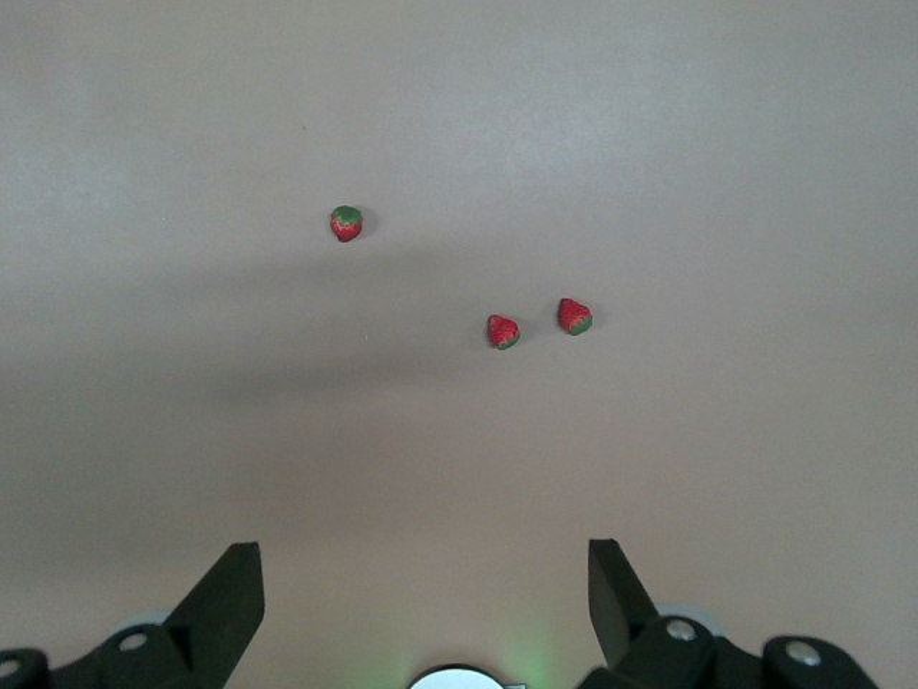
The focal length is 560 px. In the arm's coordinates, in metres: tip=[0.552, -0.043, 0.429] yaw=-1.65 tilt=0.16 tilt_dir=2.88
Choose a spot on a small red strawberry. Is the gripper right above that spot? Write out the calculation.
Small red strawberry: pixel (346, 218)
Going straight down, the gripper lands at: (459, 293)
Error right in the image ≈ -0.111 m
Error up in the image ≈ 0.078 m
Image right, in the arm's axes = (cos(yaw), sin(yaw)) = (cos(-1.65), sin(-1.65)) = (-0.079, -0.997)
Image up, in the arm's axes = (-sin(yaw), cos(yaw)) = (0.997, -0.079)
Move = error right * image right + error up * image up = -0.111 * (-0.079, -0.997) + 0.078 * (0.997, -0.079) = (0.087, 0.105) m
Goal = tip + move = (0.552, -0.043) + (0.087, 0.105) = (0.639, 0.062) m
Distance to move = sqrt(0.087^2 + 0.105^2) = 0.136 m
Lined up (within 0.02 m)? 0.136 >= 0.02, so no
